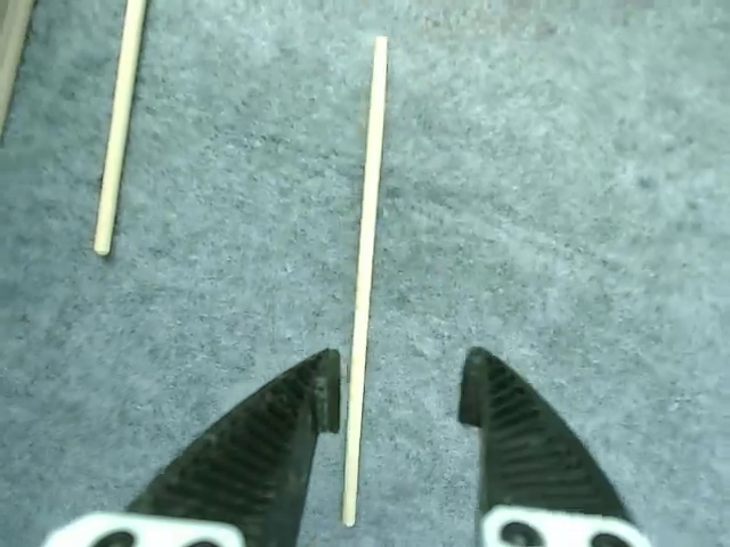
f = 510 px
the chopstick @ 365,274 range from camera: 202 mm
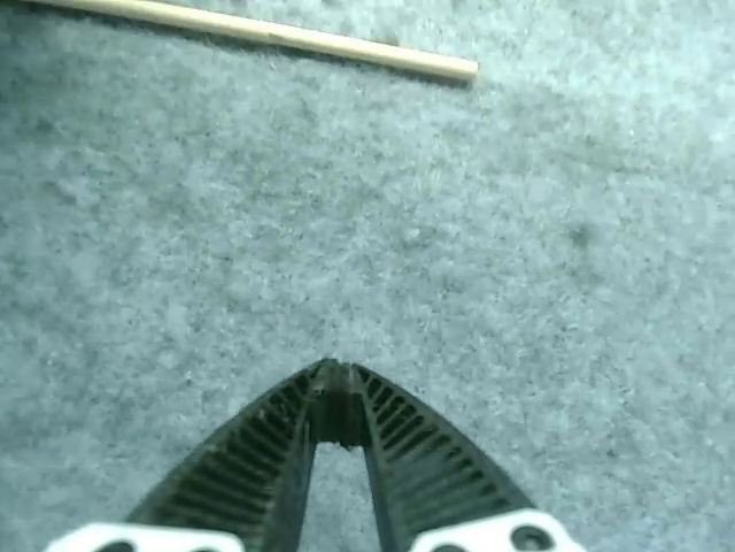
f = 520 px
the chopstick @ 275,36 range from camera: 182 mm
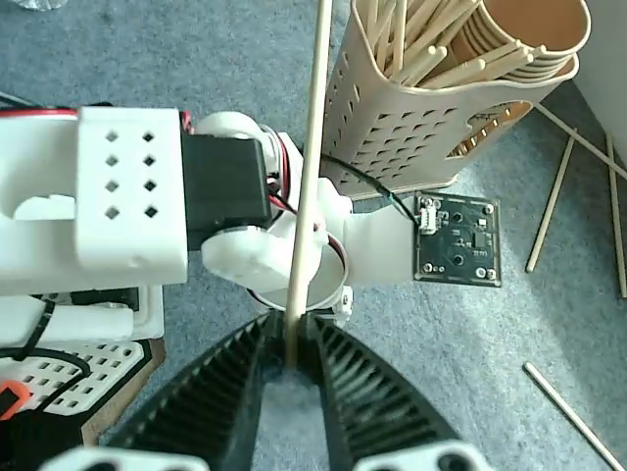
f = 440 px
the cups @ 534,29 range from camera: 301 mm
